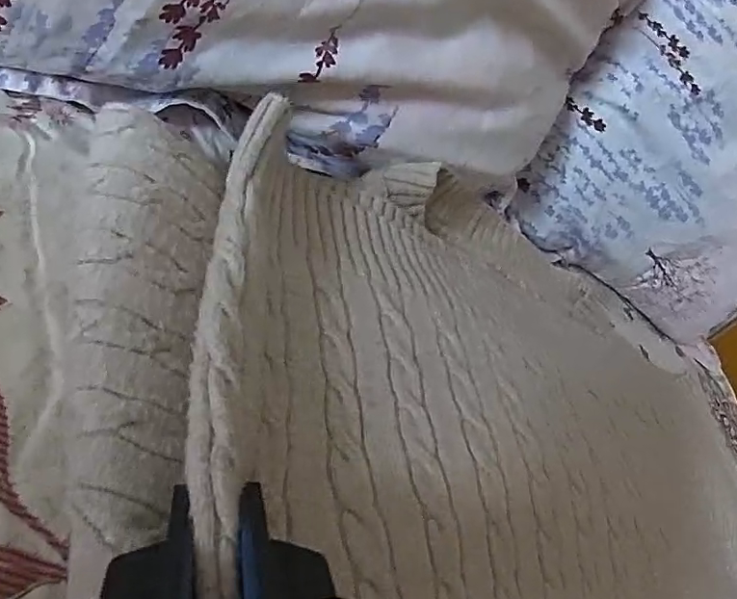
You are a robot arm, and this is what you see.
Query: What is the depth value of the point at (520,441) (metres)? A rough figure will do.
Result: 0.23
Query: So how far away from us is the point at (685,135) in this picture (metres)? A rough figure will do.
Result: 0.37
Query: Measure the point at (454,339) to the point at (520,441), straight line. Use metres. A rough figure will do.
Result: 0.05
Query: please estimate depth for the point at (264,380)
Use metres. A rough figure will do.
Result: 0.16
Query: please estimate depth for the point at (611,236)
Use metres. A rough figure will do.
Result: 0.41
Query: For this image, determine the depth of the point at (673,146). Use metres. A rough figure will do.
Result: 0.38
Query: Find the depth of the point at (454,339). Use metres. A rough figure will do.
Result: 0.24
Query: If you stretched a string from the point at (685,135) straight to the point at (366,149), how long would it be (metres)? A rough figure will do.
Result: 0.27
